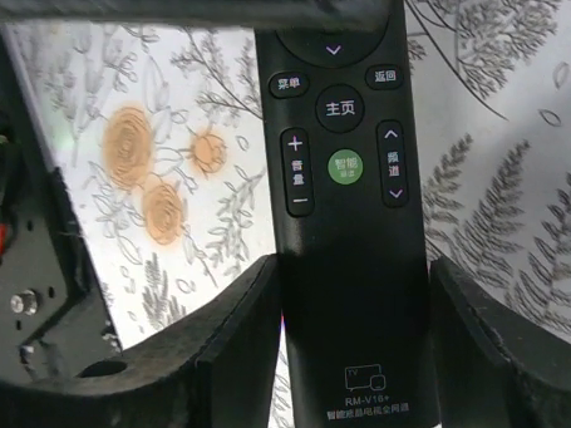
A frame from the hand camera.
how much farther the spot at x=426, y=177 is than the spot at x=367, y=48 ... 3.6 centimeters.
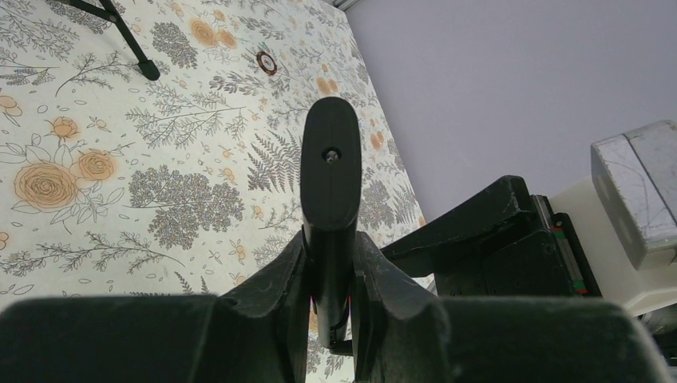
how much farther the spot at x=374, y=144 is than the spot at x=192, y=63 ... 34.2 centimeters.
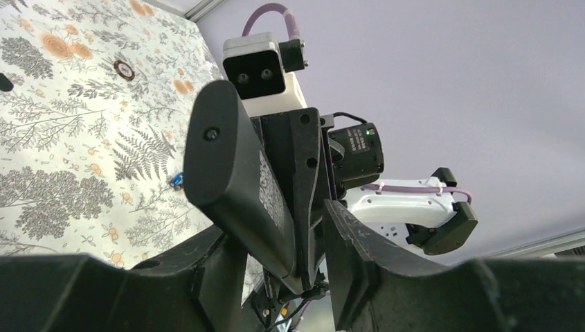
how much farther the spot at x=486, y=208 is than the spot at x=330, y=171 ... 56.6 centimeters.
